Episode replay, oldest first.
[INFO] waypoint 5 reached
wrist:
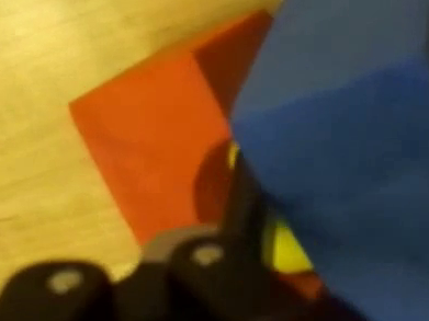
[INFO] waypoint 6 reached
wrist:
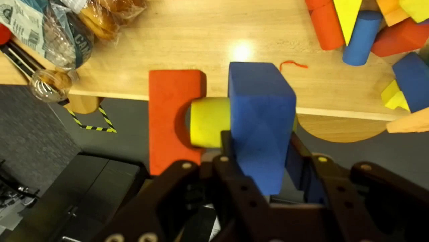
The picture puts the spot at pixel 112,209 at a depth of 2.341 meters.
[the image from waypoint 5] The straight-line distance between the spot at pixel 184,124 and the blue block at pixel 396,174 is 0.060 meters.
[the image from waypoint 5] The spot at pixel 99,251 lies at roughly 0.260 meters from the camera.
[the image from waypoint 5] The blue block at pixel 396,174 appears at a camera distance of 0.131 meters.
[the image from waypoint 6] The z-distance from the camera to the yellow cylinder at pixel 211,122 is 0.167 meters.
